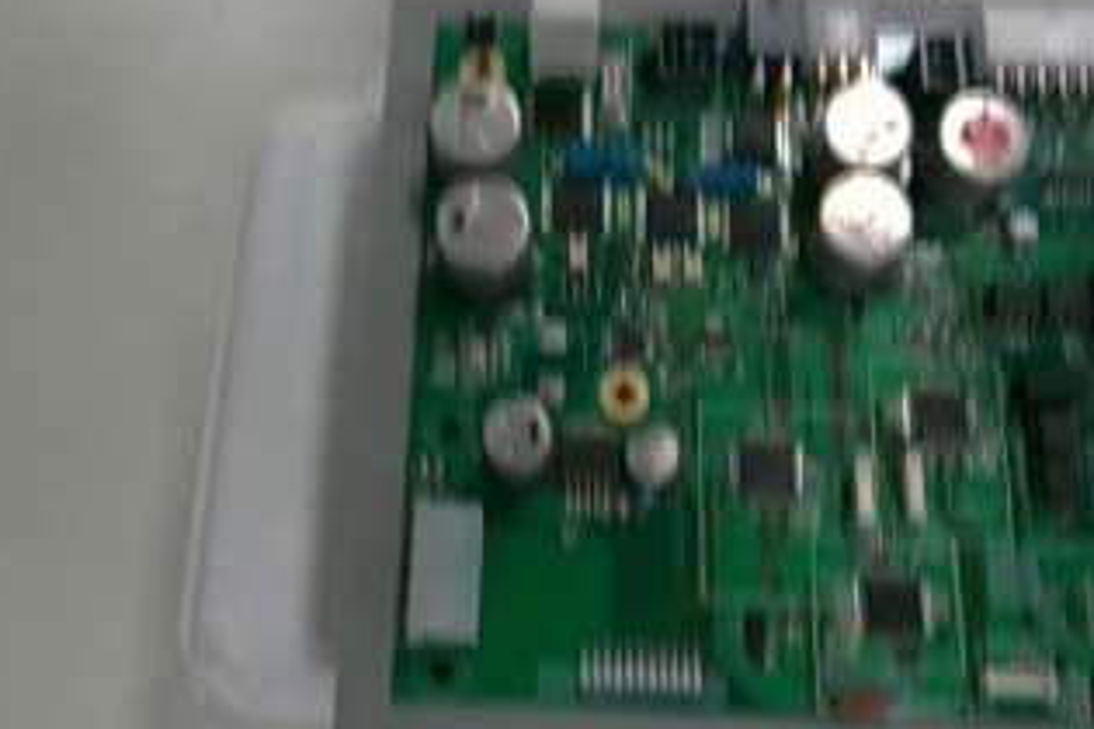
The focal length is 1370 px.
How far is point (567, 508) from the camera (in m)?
0.252
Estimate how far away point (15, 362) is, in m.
0.412
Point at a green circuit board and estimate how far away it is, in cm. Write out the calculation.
Position in the image: (1092, 432)
Opposite edges: (879, 719), (901, 50)
Apparent size = √((901 - 879)² + (719 - 50)²) = 669 px
Actual size ≈ 13.0 cm
Depth = focal length × actual size / apparent size = 1370 × 13.0 / 669 = 26.6 cm
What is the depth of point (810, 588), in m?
0.247
